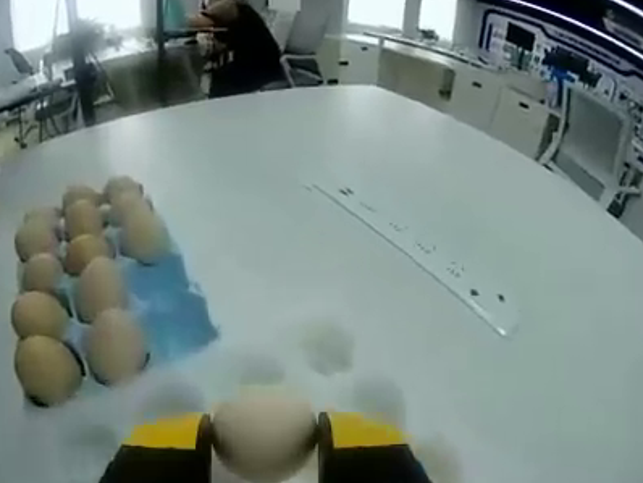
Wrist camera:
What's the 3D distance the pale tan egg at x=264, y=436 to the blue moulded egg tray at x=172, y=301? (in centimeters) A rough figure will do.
15 cm

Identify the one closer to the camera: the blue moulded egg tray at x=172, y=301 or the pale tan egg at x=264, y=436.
The pale tan egg

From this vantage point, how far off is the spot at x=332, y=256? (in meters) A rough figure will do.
0.33 m

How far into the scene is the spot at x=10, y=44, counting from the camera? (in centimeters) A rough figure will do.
212 cm

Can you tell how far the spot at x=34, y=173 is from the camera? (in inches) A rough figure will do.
16 in

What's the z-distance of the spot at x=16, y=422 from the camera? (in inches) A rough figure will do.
5 in

